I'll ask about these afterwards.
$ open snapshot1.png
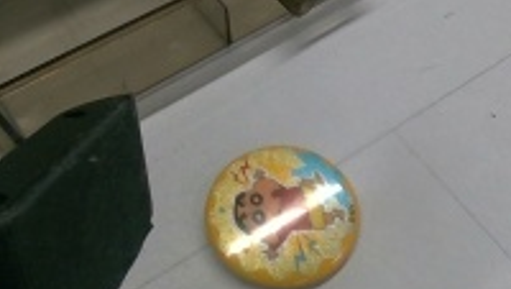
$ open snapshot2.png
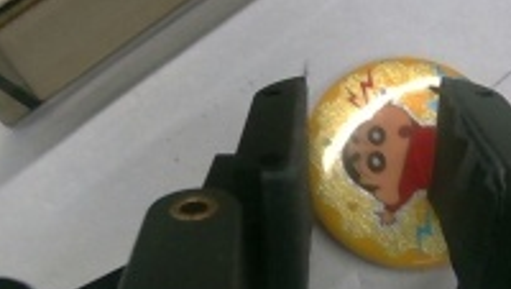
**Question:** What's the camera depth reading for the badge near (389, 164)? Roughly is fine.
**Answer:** about 0.10 m

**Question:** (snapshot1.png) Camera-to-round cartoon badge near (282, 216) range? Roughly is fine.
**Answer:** about 0.15 m

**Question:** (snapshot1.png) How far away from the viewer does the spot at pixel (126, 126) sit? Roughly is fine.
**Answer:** about 0.09 m

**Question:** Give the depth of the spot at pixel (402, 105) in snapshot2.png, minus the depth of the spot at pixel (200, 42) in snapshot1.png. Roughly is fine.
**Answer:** -0.08 m

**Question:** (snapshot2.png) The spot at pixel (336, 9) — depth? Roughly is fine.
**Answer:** about 0.13 m

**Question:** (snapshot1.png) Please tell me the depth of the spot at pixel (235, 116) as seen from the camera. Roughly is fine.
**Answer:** about 0.18 m

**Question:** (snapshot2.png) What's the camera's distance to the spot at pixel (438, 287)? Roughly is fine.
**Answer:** about 0.10 m

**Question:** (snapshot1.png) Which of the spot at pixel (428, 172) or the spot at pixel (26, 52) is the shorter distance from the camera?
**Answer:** the spot at pixel (428, 172)

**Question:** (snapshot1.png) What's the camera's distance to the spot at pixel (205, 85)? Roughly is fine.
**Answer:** about 0.19 m

